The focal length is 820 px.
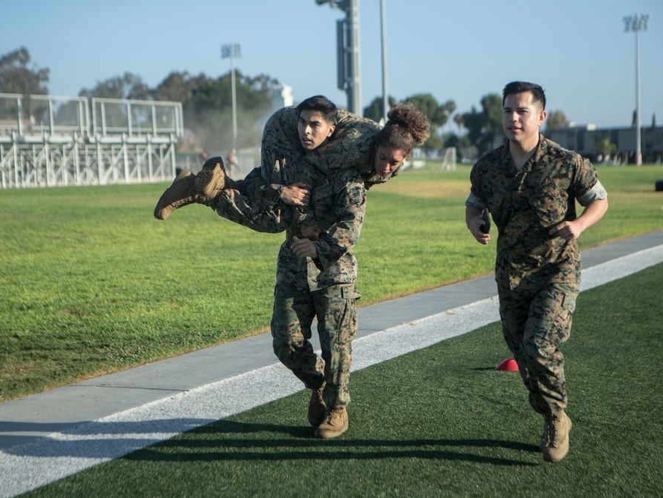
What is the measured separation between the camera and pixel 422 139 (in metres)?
4.14

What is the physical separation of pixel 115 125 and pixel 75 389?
38732 millimetres

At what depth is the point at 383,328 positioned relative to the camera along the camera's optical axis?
7540mm

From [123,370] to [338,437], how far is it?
7.52 feet

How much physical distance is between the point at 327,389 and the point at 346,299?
52 cm

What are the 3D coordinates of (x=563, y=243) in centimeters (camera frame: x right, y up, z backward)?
(119, 3, -422)

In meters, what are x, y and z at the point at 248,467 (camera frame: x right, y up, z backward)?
(-0.42, -1.09, -4.09)

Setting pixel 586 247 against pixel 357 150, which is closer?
pixel 357 150

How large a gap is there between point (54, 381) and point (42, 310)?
289 centimetres

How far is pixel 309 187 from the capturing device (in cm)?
423

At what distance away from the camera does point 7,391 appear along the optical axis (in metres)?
5.50

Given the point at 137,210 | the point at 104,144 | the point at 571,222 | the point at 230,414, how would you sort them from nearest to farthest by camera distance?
the point at 571,222
the point at 230,414
the point at 137,210
the point at 104,144

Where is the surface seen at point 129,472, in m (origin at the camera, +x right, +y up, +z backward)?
(-1.00, -1.10, -4.01)

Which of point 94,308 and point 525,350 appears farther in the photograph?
point 94,308

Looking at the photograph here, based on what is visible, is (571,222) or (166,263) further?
(166,263)

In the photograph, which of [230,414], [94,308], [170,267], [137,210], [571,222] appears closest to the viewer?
[571,222]

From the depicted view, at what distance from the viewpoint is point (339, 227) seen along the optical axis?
13.6 feet

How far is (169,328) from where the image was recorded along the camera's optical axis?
7.58 meters

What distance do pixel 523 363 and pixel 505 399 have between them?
114 cm

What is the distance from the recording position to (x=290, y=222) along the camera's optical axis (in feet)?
14.3

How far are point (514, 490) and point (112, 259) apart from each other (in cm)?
1025

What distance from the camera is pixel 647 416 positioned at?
4786mm

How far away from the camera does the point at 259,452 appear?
4.28 meters
